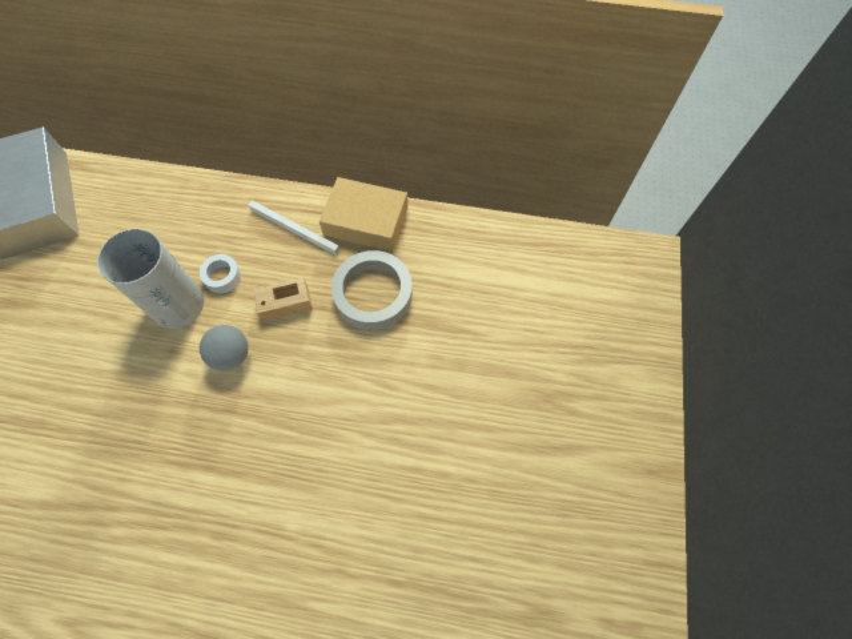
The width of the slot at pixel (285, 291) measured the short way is 17 mm.
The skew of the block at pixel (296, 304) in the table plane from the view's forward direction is 75°.
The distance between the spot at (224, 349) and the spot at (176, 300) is 90 mm.
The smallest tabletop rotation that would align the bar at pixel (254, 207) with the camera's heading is 59°.
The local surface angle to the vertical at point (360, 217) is 90°.
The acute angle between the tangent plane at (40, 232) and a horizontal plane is 90°.
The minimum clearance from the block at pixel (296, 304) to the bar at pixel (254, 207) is 60 mm.
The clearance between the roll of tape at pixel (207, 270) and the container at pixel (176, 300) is 8 mm.
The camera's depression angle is 66°.
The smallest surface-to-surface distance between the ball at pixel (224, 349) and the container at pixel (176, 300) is 47 mm.
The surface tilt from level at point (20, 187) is 0°.
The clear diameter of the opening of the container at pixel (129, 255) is 68 mm.
